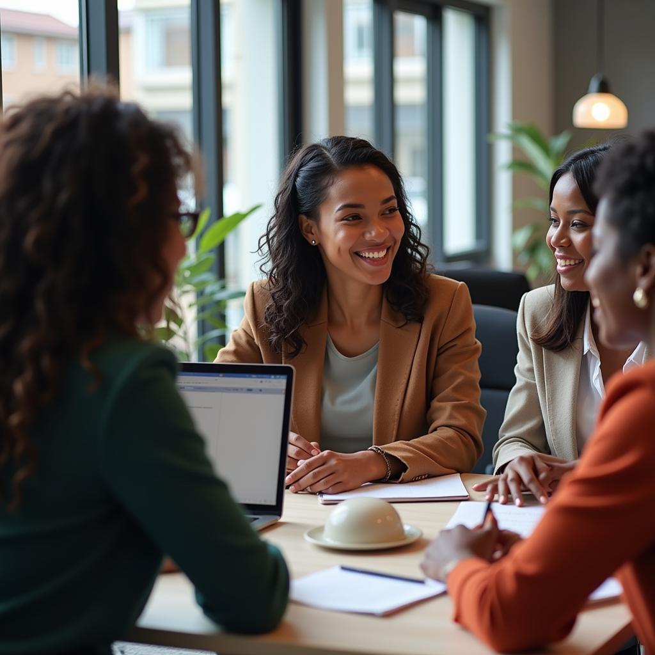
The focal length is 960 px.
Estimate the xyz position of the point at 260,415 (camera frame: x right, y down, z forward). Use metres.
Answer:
(-0.11, 0.15, 1.61)

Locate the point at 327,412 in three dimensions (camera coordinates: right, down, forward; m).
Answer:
(0.00, 0.19, 2.15)

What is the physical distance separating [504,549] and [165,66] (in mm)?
5646

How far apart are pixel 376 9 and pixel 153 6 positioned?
1225 mm

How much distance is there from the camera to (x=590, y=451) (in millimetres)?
1035

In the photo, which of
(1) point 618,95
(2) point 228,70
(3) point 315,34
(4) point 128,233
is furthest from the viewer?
(1) point 618,95

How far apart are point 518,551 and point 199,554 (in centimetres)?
35

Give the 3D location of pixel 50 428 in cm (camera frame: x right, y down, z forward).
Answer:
(-28, 10, 99)

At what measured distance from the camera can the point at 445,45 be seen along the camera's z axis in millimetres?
6348

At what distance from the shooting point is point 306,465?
181 centimetres

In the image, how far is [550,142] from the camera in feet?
21.2

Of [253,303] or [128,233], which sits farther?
[253,303]

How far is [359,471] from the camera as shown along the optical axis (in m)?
1.83

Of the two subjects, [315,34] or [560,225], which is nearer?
[560,225]

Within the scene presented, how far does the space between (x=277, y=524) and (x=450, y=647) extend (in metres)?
0.55

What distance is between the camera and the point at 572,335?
210 centimetres

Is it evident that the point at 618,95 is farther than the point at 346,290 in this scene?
Yes

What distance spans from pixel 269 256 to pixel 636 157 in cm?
144

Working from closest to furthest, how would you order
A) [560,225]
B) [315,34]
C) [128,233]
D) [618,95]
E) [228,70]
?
[128,233]
[560,225]
[315,34]
[228,70]
[618,95]

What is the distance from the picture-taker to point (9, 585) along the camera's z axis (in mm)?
1005

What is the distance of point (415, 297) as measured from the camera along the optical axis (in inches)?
85.6

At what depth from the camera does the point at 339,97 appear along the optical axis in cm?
453

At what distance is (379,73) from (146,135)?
14.8 ft
